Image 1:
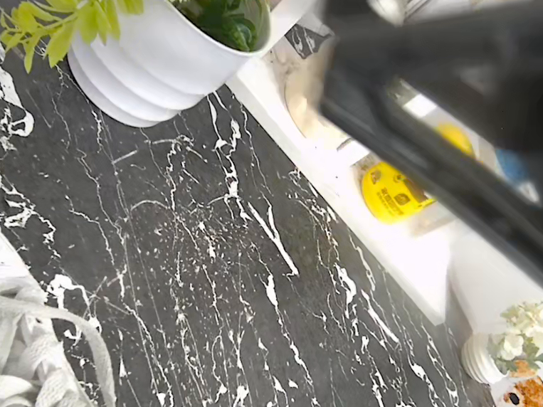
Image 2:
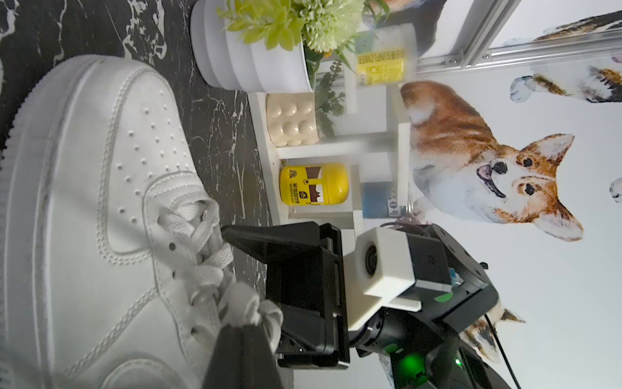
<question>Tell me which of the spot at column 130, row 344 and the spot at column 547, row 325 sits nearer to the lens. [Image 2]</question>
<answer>The spot at column 130, row 344</answer>
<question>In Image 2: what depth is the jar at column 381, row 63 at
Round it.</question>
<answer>~20 in</answer>
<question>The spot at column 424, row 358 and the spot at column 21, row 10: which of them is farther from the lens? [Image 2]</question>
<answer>The spot at column 424, row 358</answer>
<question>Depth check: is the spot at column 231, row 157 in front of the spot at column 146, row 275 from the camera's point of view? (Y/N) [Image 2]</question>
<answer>N</answer>
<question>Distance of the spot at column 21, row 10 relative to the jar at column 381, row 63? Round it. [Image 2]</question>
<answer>~18 in</answer>
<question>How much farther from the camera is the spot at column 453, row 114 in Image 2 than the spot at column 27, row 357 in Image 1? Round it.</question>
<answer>26 in</answer>
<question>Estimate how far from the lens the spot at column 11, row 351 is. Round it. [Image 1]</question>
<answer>~7 in</answer>
